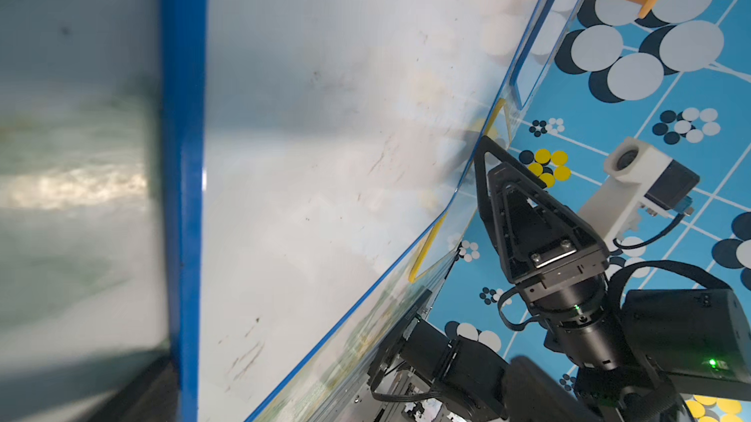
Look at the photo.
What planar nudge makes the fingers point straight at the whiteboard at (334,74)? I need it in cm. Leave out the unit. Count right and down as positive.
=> [0.1, -7.2]
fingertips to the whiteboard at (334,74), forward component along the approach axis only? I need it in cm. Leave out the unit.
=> 4.0
